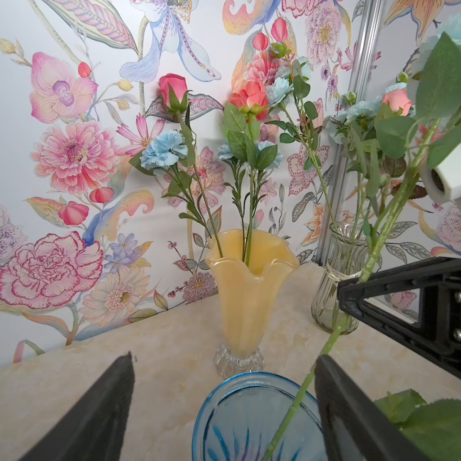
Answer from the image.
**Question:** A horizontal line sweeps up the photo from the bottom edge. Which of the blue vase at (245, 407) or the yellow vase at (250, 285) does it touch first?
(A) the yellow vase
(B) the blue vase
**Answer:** B

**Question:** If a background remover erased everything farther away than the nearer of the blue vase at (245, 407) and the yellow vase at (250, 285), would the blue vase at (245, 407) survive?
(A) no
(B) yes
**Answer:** B

